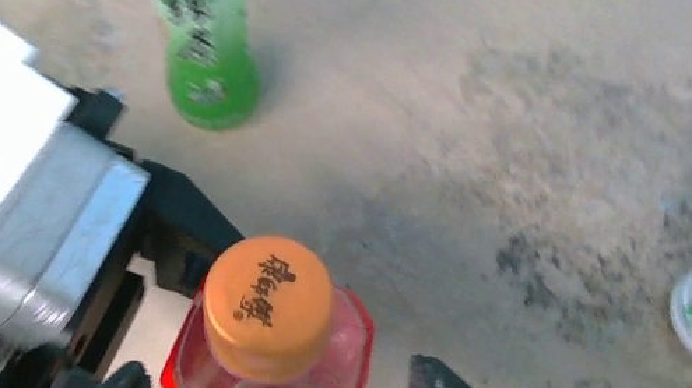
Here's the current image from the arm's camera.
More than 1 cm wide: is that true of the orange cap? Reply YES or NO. YES
